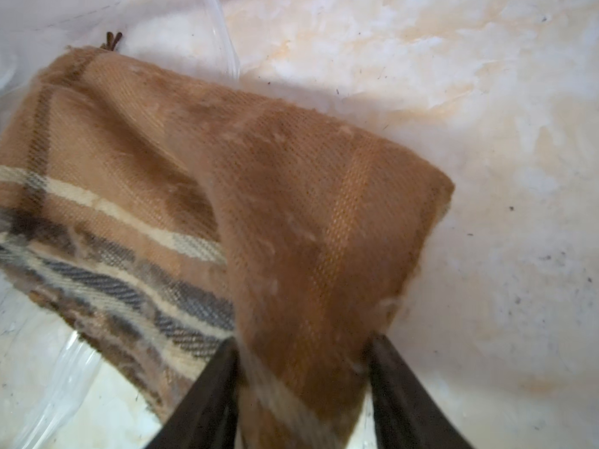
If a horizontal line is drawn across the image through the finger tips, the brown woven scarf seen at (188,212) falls above it.
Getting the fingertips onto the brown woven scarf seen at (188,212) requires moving 4.6 cm to the left, 3.1 cm up and 4.0 cm forward.
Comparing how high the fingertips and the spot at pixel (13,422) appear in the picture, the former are higher.
